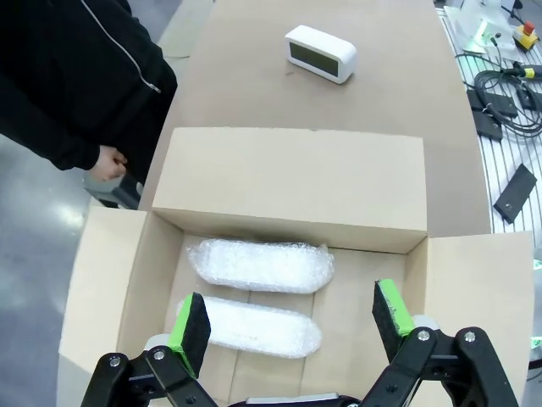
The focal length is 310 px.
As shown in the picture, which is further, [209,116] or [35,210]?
[35,210]

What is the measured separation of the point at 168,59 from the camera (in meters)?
2.026

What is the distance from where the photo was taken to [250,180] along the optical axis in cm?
37.1

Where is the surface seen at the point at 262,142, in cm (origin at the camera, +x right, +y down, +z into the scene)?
(-1.0, -8.1, 38.5)

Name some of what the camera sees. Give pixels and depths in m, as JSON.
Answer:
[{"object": "clock", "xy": [321, 52], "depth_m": 0.490}]

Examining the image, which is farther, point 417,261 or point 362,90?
point 362,90

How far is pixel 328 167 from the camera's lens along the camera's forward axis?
35.8cm

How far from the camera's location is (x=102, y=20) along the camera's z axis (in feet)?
1.578

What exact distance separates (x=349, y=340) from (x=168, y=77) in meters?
0.752

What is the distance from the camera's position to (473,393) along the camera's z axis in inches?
2.57

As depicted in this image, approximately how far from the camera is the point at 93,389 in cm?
7.7

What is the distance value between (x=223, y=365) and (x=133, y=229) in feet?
0.746

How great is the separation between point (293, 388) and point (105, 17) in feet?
2.470

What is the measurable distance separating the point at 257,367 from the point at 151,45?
729mm

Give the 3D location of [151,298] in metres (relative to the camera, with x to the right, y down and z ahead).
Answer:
(-0.168, 0.130, 0.396)

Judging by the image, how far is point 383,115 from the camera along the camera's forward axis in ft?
1.630

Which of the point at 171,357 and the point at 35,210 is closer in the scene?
the point at 171,357

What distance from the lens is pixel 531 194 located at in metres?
0.523
